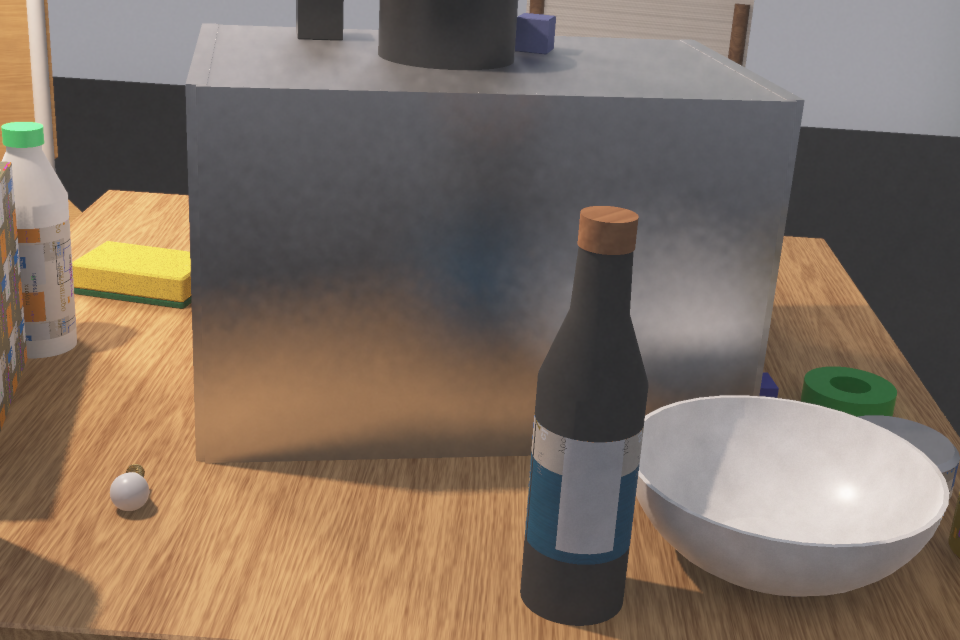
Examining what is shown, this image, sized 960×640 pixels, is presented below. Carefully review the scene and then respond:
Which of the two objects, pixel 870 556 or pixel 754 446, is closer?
pixel 870 556

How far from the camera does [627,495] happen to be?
68.9 cm

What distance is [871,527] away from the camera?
796 mm

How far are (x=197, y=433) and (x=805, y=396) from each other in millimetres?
469

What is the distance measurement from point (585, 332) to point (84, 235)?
781 millimetres

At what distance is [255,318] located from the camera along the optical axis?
2.705ft

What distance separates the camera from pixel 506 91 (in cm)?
80.3

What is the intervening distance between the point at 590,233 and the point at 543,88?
0.206 m

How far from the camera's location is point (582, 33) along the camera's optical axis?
7.864 ft

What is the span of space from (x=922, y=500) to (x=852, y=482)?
60 millimetres

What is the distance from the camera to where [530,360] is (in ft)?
2.845

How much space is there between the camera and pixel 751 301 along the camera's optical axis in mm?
877

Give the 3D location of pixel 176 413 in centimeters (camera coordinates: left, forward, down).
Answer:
(22.2, 92.4, 6.8)

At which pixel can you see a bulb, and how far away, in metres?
[130, 489], 0.782 metres

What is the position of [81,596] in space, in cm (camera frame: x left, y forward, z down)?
(22.3, 70.7, 15.4)

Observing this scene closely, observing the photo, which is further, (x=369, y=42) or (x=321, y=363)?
(x=369, y=42)

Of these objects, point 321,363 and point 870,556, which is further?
point 321,363

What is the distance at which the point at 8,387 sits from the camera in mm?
913

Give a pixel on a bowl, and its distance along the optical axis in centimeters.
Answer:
[786, 493], 83.9 centimeters
